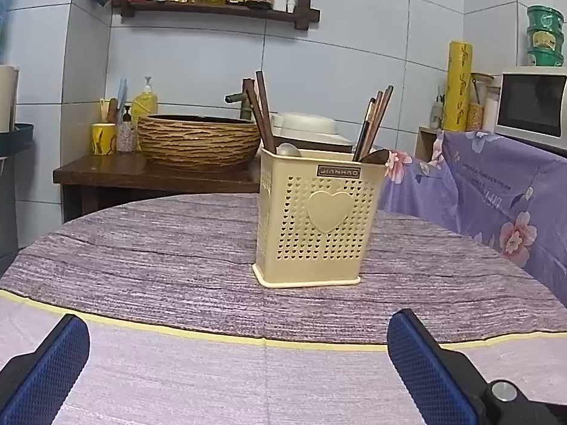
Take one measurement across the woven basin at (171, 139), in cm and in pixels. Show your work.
True size ≈ 14.3 cm
Opposite edges: (197, 168), (199, 116)
Size in pixels = sqrt((199 - 197)^2 + (168 - 116)^2) = 52 px
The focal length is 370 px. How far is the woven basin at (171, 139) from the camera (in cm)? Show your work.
Distance = focal length * true size / size in pixels = 370 * 14.3 / 52 = 101.8 cm
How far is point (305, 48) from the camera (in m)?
1.333
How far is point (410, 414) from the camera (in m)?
0.235
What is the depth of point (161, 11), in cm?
126.6
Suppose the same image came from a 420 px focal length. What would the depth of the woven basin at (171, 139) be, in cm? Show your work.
Distance = focal length * true size / size in pixels = 420 * 14.3 / 52 = 115.5 cm
